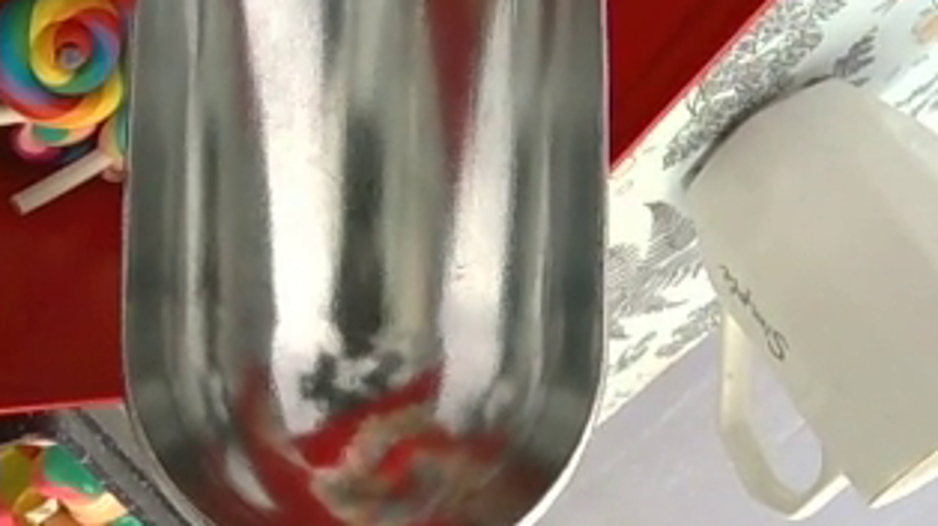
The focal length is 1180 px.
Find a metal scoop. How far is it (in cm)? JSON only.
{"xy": [371, 52], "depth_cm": 11.9}
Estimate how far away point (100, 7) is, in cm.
16.5
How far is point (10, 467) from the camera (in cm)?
28.3
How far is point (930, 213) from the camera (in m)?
0.319
